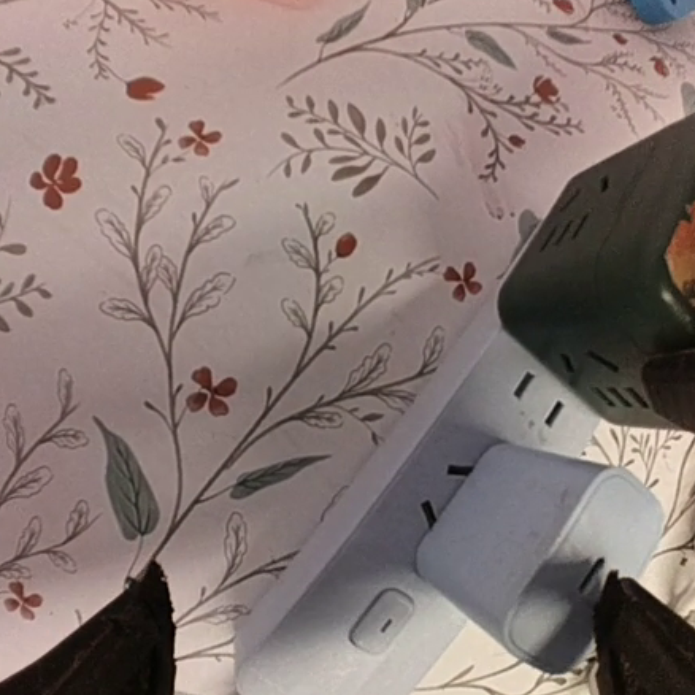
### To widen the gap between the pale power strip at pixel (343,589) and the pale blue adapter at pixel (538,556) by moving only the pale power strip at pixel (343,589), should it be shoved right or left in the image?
left

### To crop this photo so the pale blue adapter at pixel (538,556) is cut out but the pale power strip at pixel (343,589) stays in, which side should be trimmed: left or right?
right

